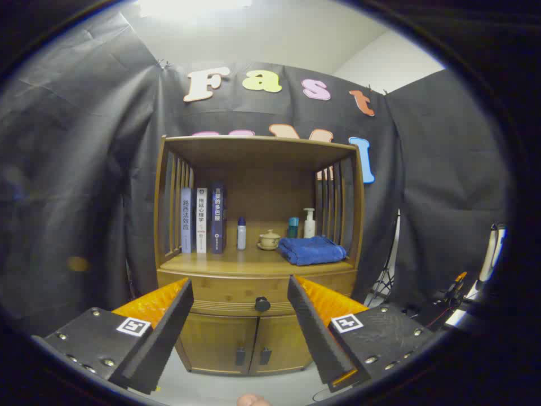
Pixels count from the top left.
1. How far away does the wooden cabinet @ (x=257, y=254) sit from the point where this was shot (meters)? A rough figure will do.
I'd say 0.61 meters.
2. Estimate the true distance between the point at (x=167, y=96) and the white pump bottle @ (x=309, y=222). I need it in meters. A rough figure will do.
approx 1.06 meters
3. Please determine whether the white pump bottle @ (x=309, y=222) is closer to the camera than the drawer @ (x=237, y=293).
No.
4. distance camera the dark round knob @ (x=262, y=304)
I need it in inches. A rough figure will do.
About 15 inches from the camera.
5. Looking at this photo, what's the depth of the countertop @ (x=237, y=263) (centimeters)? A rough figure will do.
It's roughly 49 centimeters from the lens.
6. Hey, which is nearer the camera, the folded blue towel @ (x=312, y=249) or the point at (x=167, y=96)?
The folded blue towel @ (x=312, y=249), it seems.
